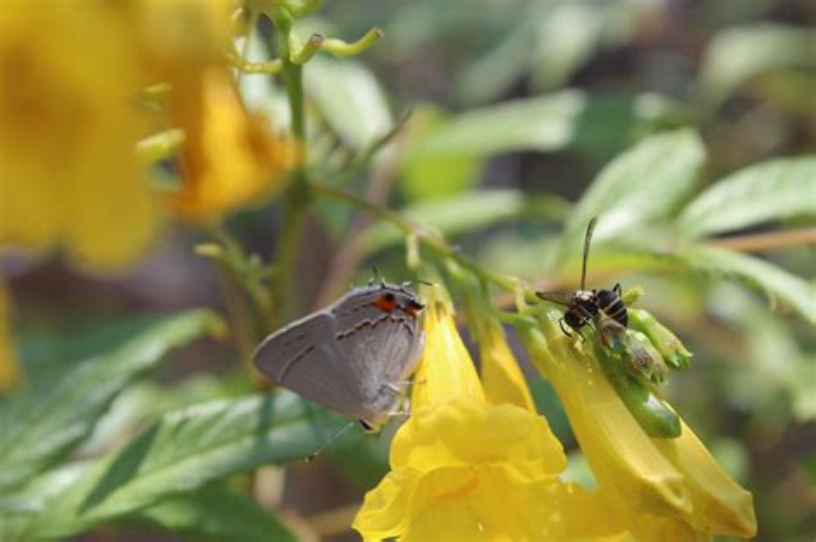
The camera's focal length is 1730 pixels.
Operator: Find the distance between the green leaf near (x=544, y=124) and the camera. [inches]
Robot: 10.9
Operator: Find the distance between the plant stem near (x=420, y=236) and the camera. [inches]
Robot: 7.6
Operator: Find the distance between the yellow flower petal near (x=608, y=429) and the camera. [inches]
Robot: 6.9
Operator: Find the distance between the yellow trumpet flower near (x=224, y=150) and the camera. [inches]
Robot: 7.2
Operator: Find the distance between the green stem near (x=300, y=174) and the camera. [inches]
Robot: 7.8
